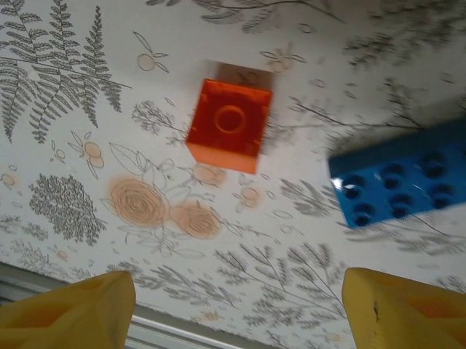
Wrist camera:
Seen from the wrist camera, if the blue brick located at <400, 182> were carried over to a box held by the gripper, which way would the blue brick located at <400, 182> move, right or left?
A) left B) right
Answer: A
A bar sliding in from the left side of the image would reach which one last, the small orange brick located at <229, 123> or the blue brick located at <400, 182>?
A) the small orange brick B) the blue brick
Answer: B
